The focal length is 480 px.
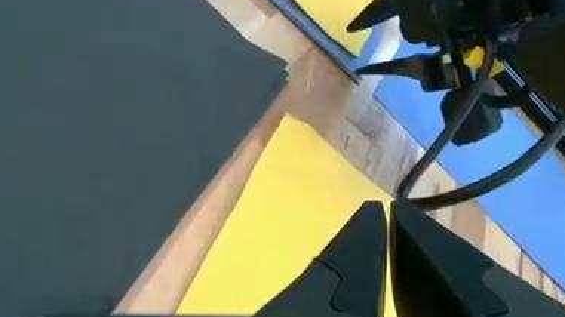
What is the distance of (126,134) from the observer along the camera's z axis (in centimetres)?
25.3

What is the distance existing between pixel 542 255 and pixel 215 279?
369 mm

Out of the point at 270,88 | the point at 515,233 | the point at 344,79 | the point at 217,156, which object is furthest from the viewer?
the point at 515,233

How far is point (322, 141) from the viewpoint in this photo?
34.6 centimetres

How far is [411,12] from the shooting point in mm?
286

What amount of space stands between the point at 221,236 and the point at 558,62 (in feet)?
0.654

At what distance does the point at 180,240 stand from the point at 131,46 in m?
0.116

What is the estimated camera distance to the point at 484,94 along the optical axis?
323mm

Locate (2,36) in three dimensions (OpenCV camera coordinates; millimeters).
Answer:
(-132, -58, 238)

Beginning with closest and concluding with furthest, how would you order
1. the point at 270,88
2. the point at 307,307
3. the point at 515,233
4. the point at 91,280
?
the point at 307,307 < the point at 91,280 < the point at 270,88 < the point at 515,233

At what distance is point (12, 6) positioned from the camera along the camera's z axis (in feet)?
0.813

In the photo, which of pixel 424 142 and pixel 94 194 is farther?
pixel 424 142

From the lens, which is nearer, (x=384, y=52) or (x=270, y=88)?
(x=270, y=88)

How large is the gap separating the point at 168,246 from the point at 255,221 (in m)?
0.056

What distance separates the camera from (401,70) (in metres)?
0.358

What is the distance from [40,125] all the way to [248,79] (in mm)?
136

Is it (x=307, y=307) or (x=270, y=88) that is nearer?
(x=307, y=307)

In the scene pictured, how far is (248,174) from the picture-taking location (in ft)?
0.955

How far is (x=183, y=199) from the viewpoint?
0.256m

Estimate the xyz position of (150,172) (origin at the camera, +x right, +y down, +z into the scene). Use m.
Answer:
(-0.066, 0.007, 0.251)

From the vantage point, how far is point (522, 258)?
439mm

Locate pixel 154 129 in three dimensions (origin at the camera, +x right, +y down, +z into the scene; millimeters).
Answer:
(-67, -16, 264)

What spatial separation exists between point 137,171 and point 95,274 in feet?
0.181
